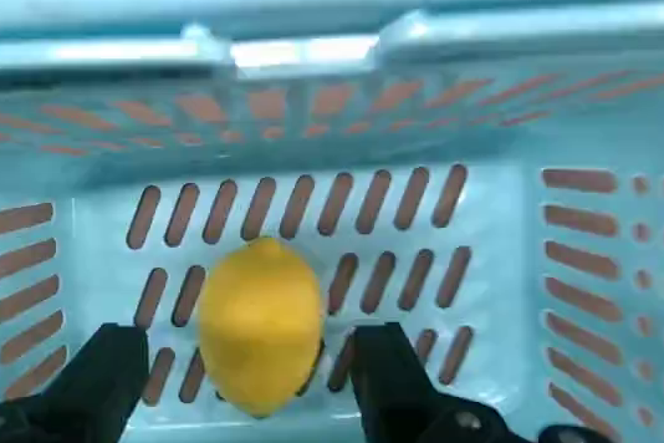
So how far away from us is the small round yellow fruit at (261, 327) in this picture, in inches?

8.7 in

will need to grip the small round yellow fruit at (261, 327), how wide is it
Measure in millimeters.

62 mm

